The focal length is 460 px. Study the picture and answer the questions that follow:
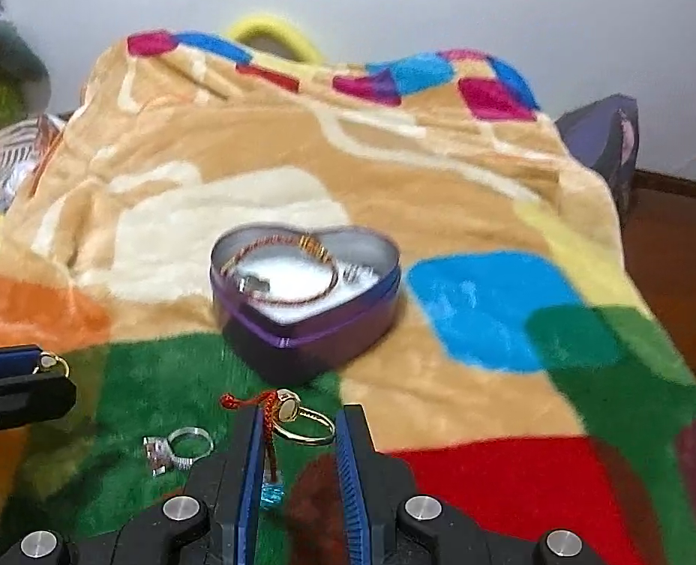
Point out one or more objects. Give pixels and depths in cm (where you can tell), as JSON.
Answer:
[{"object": "gold signet ring", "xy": [304, 416]}, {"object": "red-and-blue cord charm", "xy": [267, 448]}, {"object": "colourful fleece blanket", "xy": [496, 231], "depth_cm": 30.0}, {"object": "silver stone ring", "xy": [177, 448]}, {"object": "red-gold bracelet", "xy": [289, 268]}, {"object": "purple heart-shaped tin", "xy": [304, 306]}]

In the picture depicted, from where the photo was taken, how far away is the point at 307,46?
132.4cm

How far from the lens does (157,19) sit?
1.280 m

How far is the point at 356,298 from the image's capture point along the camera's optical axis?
0.206 metres

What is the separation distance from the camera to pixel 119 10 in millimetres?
1250

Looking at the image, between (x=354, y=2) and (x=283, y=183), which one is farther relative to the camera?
(x=354, y=2)

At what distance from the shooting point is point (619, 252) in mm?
457

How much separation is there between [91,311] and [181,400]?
0.093 meters

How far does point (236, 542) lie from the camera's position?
6.8 cm

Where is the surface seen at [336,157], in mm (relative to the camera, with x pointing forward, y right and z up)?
(370, -8, 102)

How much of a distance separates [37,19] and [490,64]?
160.7cm

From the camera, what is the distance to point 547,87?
133.8cm

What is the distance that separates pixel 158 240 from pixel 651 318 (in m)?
0.344

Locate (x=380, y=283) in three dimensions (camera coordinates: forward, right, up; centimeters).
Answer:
(21.7, 1.5, 0.0)

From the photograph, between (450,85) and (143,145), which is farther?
(450,85)

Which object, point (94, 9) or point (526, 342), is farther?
point (94, 9)

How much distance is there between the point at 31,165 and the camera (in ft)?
2.117

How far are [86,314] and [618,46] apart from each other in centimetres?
163.0
